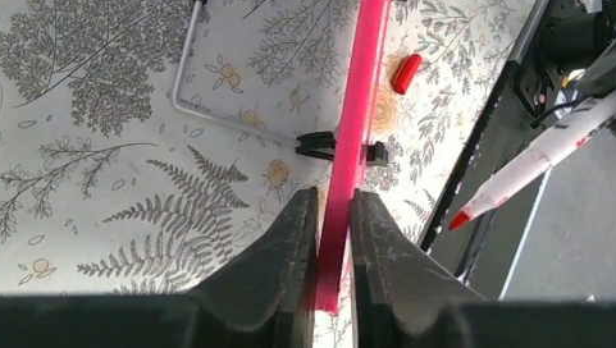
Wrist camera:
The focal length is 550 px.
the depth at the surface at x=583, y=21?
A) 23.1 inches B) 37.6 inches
A) 23.1 inches
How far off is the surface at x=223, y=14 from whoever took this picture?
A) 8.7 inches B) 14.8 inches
B) 14.8 inches
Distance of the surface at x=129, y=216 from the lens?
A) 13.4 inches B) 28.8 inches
A) 13.4 inches
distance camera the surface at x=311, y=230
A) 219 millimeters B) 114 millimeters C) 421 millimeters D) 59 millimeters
B) 114 millimeters
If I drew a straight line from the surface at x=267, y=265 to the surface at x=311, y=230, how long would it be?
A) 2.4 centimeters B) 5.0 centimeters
A) 2.4 centimeters
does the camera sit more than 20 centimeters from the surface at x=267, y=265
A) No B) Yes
A) No
